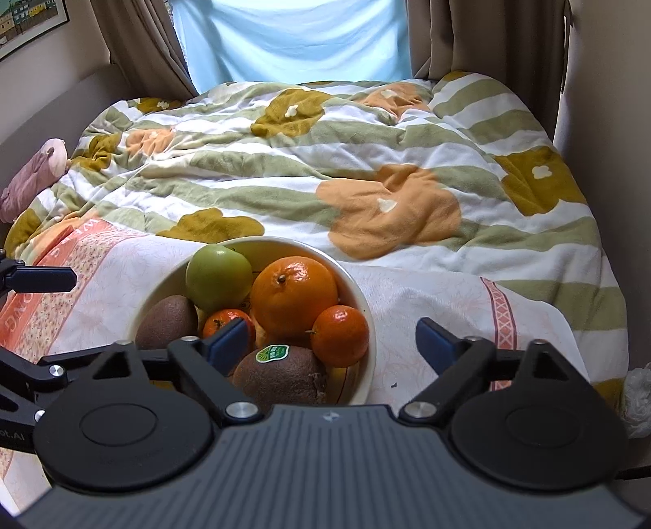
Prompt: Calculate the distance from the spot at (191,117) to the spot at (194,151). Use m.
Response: ~0.373 meters

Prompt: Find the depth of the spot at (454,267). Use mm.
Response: ~456 millimeters

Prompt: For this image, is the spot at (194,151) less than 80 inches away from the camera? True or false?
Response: true

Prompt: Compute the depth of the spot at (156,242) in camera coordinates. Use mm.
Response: ~348 millimeters

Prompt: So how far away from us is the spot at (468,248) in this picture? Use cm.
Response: ~47.1 centimeters

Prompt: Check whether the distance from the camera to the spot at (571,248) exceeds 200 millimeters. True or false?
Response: true

